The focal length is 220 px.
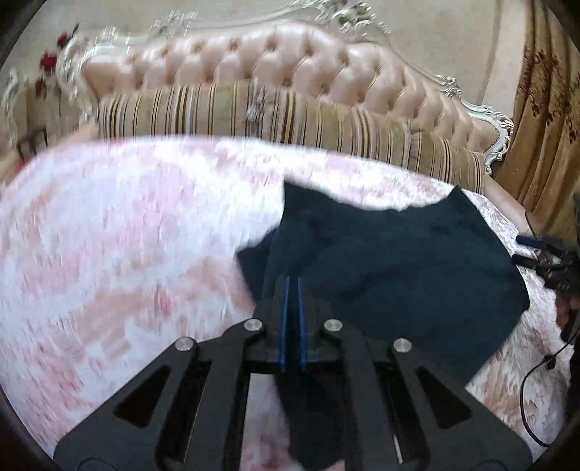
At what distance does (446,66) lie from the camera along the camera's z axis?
773mm

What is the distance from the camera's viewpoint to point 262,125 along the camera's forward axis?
579 millimetres

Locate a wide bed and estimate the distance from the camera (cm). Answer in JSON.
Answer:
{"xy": [109, 236], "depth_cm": 16.6}

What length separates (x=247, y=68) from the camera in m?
0.598

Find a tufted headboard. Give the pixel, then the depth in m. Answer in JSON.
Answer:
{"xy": [290, 65], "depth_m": 0.611}

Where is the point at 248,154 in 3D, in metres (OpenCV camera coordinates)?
(-0.069, -0.113, 0.332)

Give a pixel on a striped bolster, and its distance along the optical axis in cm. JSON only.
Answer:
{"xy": [254, 116], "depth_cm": 57.1}

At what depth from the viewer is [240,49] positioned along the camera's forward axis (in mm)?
572

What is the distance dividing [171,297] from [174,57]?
83.2 cm

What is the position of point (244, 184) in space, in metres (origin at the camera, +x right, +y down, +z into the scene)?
(-0.060, -0.053, 0.270)

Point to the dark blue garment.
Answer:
[399,261]

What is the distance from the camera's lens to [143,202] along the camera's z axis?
0.688ft

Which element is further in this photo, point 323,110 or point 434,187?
point 323,110

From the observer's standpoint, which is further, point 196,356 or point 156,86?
point 156,86

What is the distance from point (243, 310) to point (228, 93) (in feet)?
1.954

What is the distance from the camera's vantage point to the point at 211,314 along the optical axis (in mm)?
145

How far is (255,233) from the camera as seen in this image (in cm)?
21.3

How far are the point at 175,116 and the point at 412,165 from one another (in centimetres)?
80.2

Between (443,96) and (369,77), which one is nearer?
(369,77)

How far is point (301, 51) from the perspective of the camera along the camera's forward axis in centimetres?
60.4

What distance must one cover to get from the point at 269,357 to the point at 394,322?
96 millimetres
